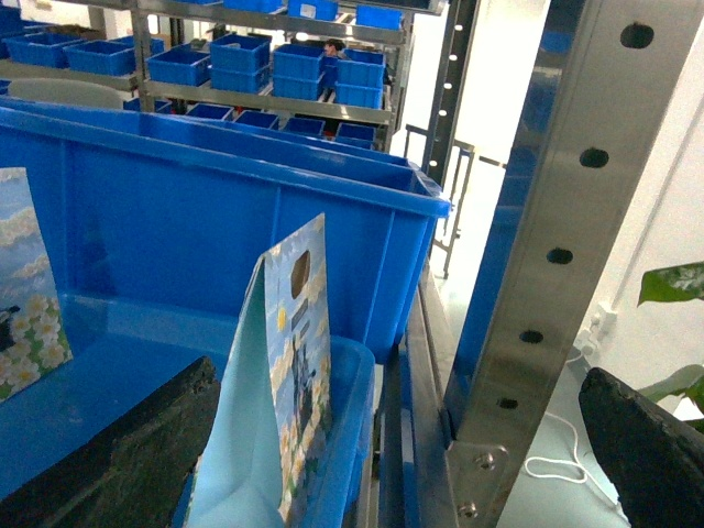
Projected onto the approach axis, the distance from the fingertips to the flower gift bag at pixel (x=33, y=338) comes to 18 centimetres.
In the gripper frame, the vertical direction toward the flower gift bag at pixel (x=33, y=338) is down.
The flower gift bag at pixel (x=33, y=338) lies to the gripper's left.
